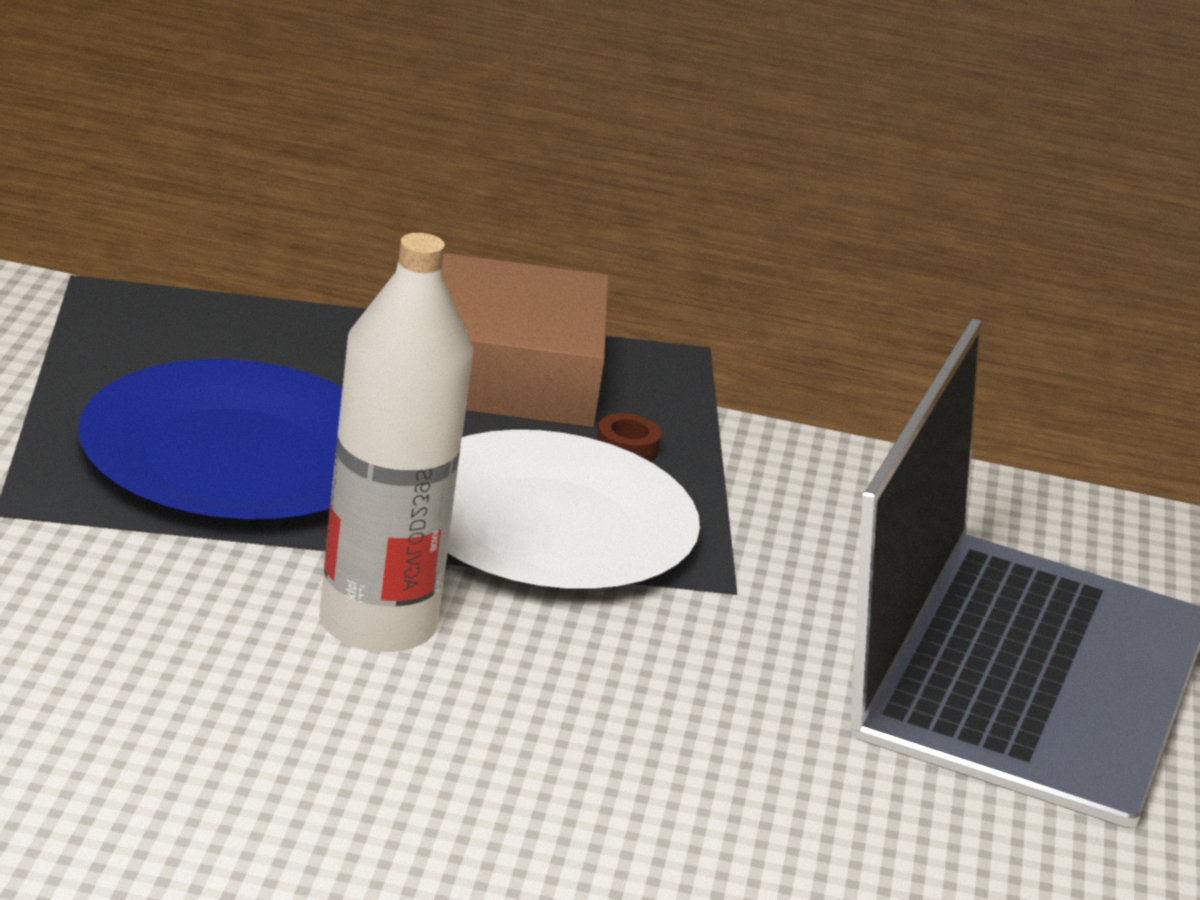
far object the laptop at column 1004, row 635 vs the spot at column 535, row 126: the spot at column 535, row 126
the box at column 531, row 337 distance from lens: 2.37 m
which farther the spot at column 1086, row 472 or the plate at column 566, row 511: the spot at column 1086, row 472
range to the spot at column 411, row 302: 1.95 m
